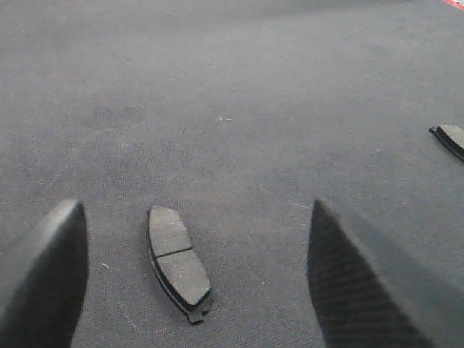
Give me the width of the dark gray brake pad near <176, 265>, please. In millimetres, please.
35
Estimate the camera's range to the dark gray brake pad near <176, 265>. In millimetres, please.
411
